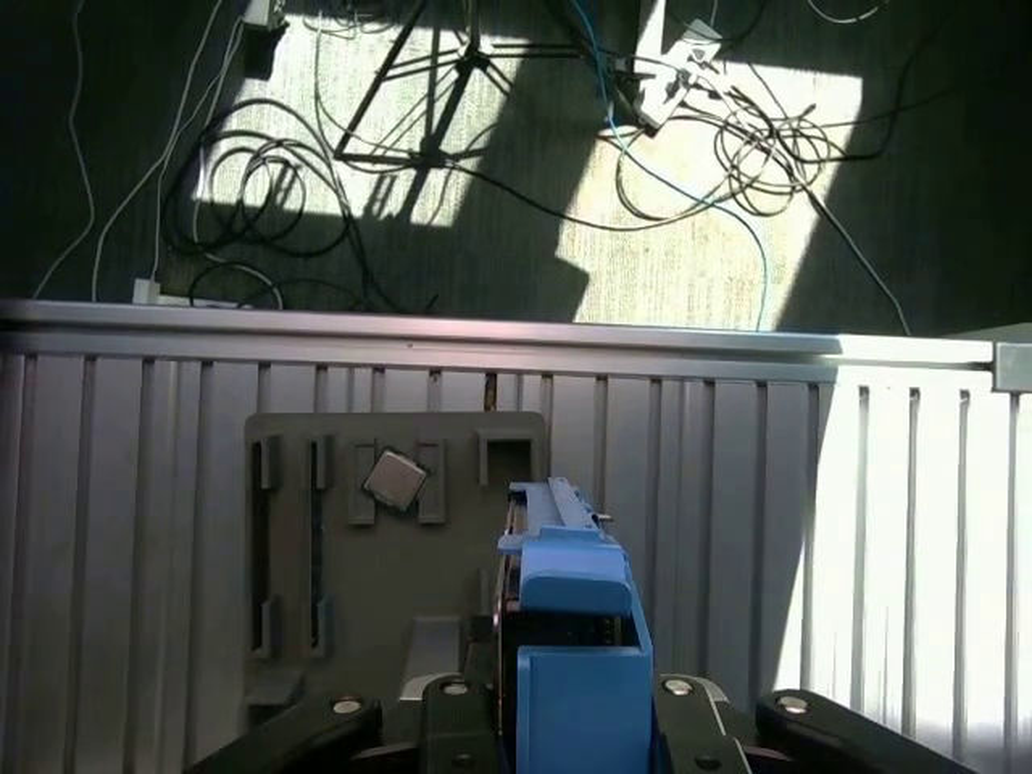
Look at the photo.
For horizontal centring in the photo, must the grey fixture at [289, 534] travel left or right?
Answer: right
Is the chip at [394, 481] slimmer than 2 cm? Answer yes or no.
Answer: no
